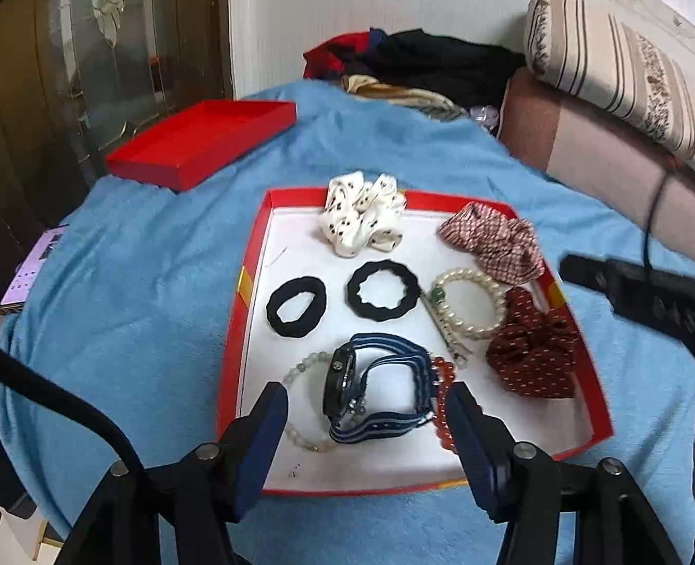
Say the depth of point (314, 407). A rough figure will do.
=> 186 mm
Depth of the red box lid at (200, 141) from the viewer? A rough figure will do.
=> 443 mm
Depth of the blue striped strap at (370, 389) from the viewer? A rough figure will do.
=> 195 mm
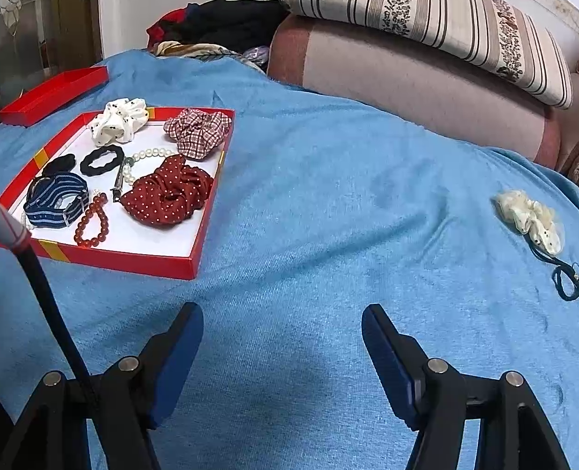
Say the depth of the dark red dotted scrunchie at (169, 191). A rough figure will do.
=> 246 mm
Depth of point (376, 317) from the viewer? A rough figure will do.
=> 101 mm
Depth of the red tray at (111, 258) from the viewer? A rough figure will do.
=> 196 mm
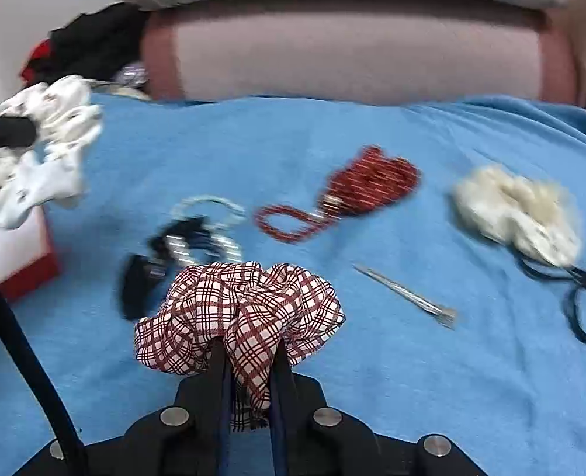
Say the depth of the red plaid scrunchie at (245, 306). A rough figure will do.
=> 113 mm
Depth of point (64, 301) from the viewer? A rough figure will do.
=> 266 mm
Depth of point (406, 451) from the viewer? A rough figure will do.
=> 68 mm
